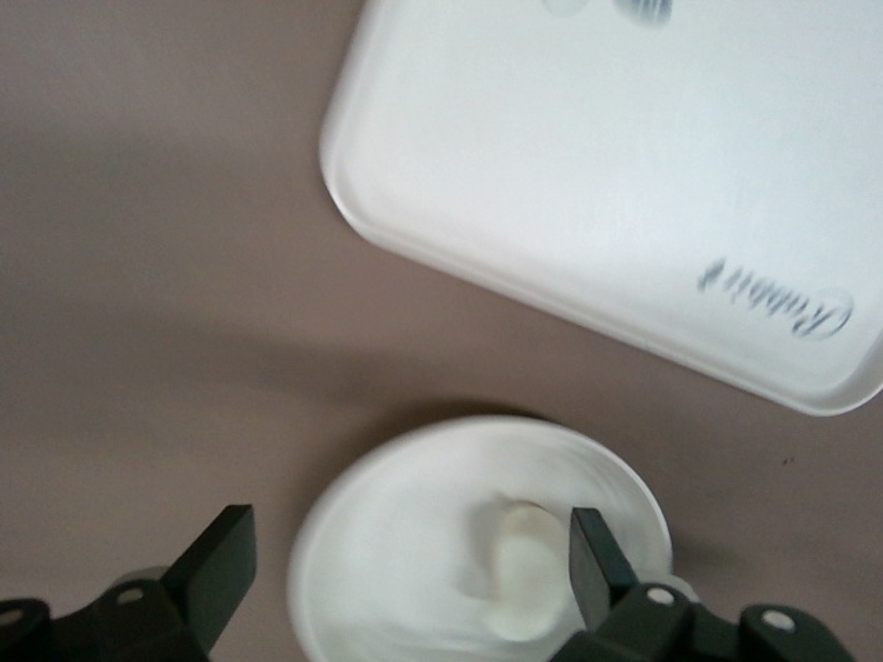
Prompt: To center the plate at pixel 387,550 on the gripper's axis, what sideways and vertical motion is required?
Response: 2.2cm left and 6.6cm down, roughly.

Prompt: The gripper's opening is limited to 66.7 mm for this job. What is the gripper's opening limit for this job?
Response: The gripper's opening is limited to 66.7 mm.

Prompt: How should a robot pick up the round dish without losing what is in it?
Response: Grip it by the rim and keep it level so the contents don't fall out.

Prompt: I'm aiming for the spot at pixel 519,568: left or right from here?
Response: I'm going with right.

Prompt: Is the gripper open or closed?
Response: Open

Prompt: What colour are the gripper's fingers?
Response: Black

